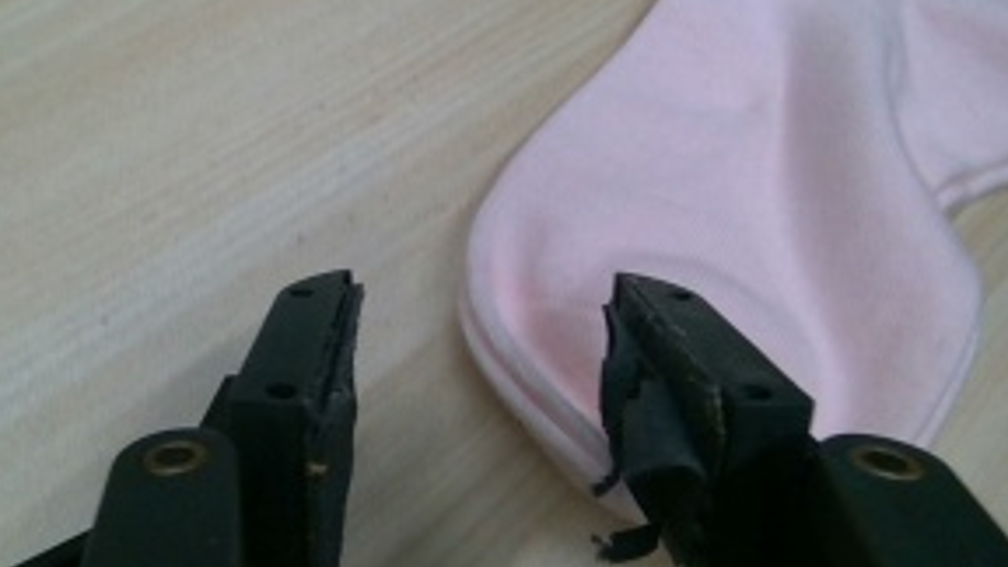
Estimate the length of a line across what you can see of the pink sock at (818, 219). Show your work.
Real size ≈ 8.3 cm
Endpoints: (616, 58), (972, 341)
Size in pixels = √((972 − 616)² + (341 − 58)²) = 455 px
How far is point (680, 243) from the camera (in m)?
0.126
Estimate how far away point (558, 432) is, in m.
0.117
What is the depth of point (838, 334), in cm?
12.3
